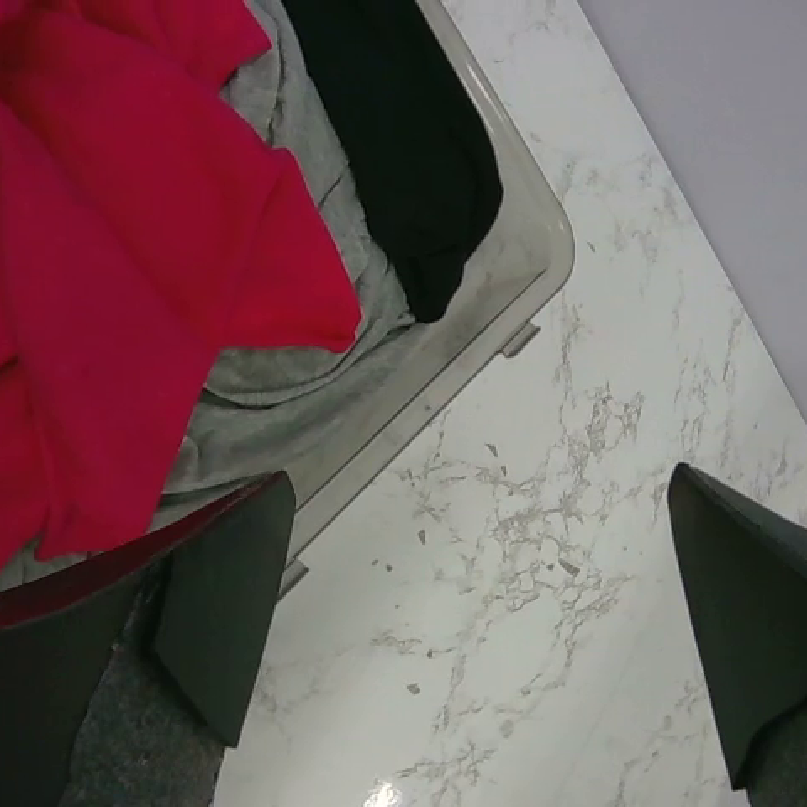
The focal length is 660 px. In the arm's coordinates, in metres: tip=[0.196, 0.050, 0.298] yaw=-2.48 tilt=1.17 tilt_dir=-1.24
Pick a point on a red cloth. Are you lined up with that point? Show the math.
Red cloth: pixel (126, 236)
Spot straight below the gripper: (178, 511)
Gap right in the picture ≈ -0.054 m
Gap up in the picture ≈ 0.115 m
Picture right, in the arm's axes = (cos(yaw), sin(yaw)) = (cos(-2.48), sin(-2.48)) = (-0.789, -0.614)
Picture up, in the arm's axes = (-sin(yaw), cos(yaw)) = (0.614, -0.789)
Move = gap right × picture right + gap up × picture up = -0.054 × (-0.789, -0.614) + 0.115 × (0.614, -0.789) = (0.113, -0.058) m
New position = tip + move = (0.196, 0.050) + (0.113, -0.058) = (0.309, -0.008) m
Distance to move = √(0.113² + (-0.058)²) = 0.127 m
Lined up (within 0.02 m)? 0.127 ≥ 0.02, so no
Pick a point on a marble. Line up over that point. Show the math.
Marble: pixel (481, 646)
Spot straight below the gripper: (178, 511)
Gap right in the picture ≈ 0.220 m
Gap up in the picture ≈ -0.099 m
Picture right, in the arm's axes = (cos(yaw), sin(yaw)) = (cos(-2.48), sin(-2.48)) = (-0.789, -0.614)
Picture up, in the arm's axes = (-sin(yaw), cos(yaw)) = (0.614, -0.789)
Move = gap right × picture right + gap up × picture up = 0.220 × (-0.789, -0.614) + (-0.099) × (0.614, -0.789) = (-0.234, -0.057) m
New position = tip + move = (0.196, 0.050) + (-0.234, -0.057) = (-0.038, -0.007) m
Distance to move = √((-0.234)² + (-0.057)²) = 0.241 m
Lined up already (within 0.02 m)? 0.241 ≥ 0.02, so no
